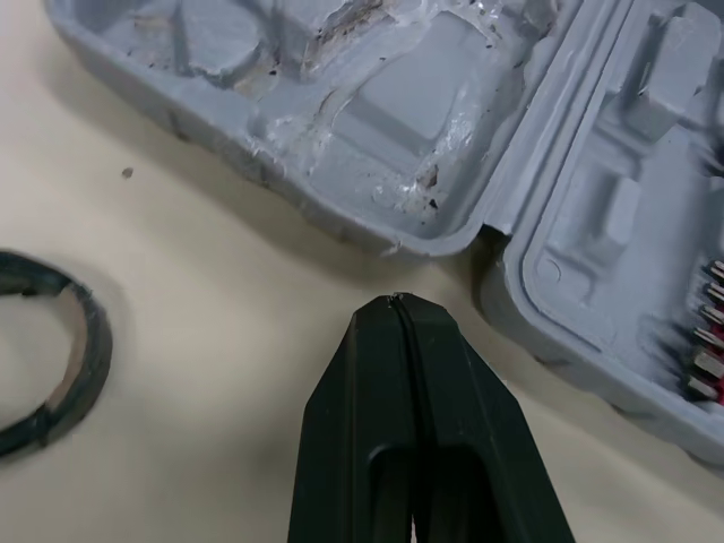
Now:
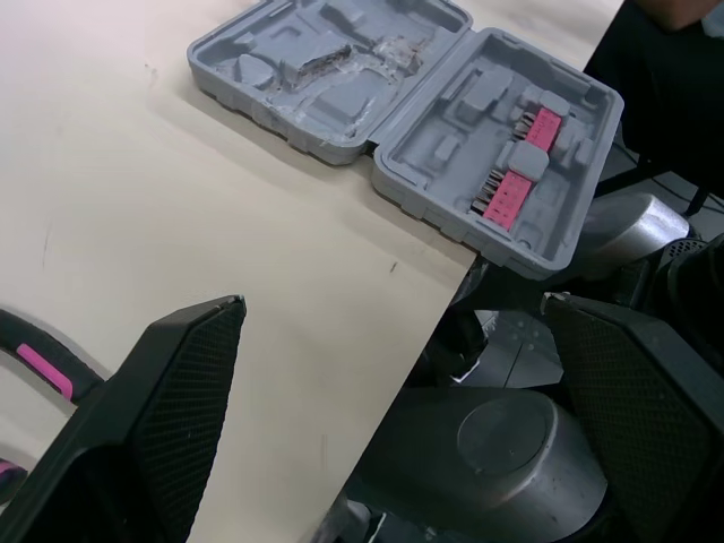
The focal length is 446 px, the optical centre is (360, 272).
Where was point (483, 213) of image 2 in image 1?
moved
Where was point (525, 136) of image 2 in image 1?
out of view
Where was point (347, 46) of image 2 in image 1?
out of view
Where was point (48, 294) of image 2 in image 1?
out of view
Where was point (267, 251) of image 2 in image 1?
out of view
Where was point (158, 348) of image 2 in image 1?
on the gripper
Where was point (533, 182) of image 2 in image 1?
out of view
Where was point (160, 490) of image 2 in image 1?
on the gripper
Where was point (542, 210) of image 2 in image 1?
out of view
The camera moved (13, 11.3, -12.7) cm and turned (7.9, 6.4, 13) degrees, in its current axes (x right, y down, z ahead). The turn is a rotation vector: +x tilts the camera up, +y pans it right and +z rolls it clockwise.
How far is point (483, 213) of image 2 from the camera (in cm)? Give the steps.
Same point in image 1: it moved, so can't triangulate
Estimated depth ≈ 24.1 cm
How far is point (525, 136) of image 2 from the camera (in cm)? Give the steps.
Same point in image 1: out of view, so can't triangulate
Estimated depth ≈ 28.9 cm
